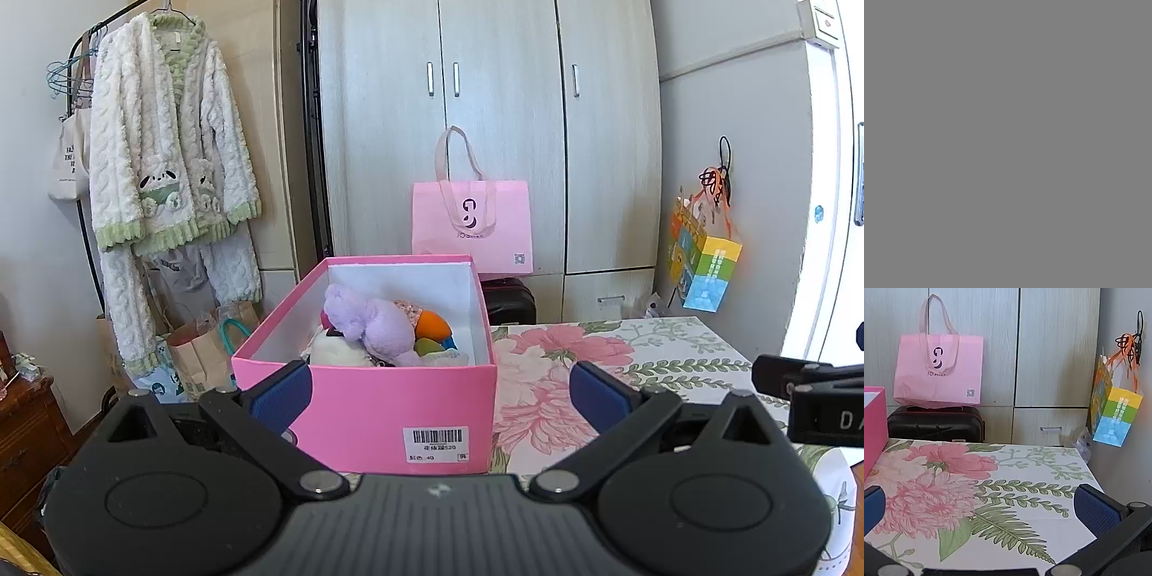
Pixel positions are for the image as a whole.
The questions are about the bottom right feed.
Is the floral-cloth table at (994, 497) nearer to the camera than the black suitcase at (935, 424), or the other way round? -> It's the floral-cloth table.
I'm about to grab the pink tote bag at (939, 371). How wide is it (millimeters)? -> Probably around 311 mm.
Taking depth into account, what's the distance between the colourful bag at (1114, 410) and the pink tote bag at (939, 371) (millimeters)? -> About 607 mm.
